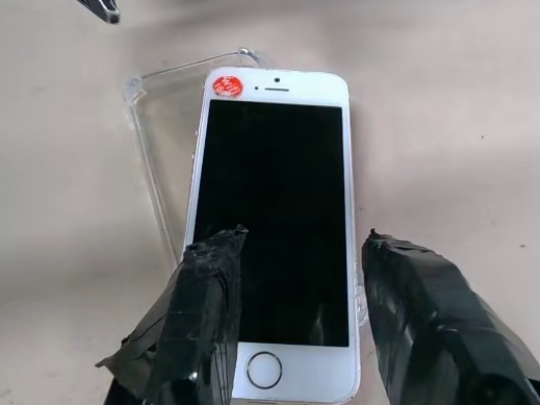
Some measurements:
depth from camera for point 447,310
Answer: 65 mm
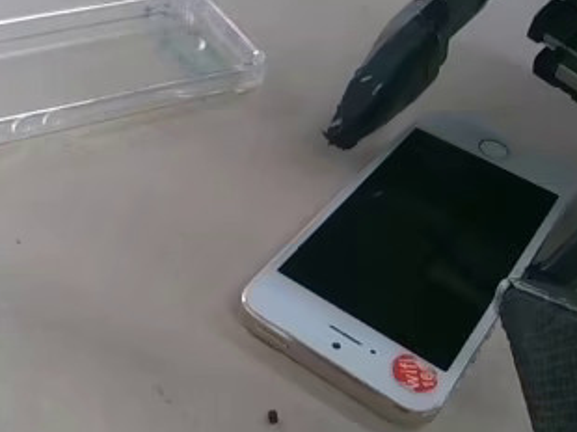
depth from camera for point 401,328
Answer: 192 mm
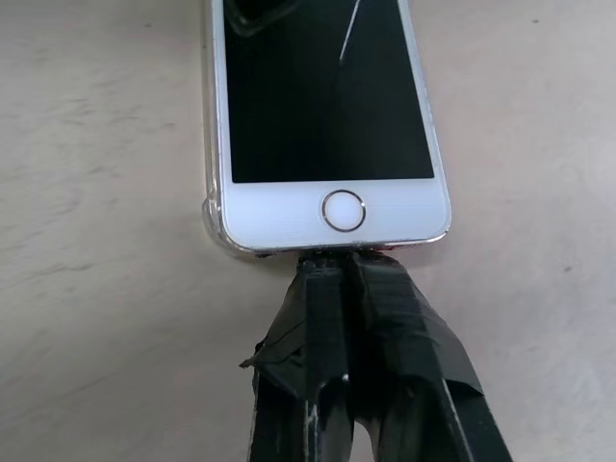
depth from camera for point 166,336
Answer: 88 mm
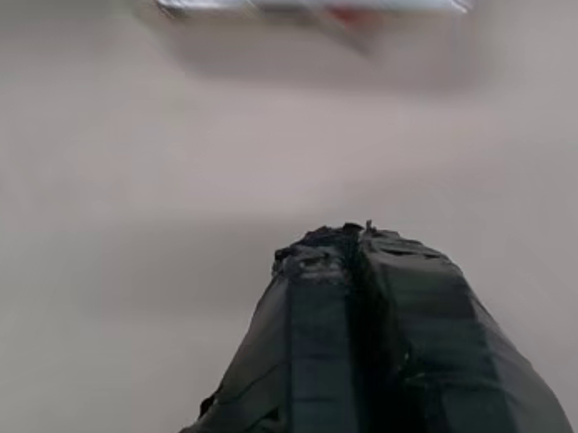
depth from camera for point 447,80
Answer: 117 mm
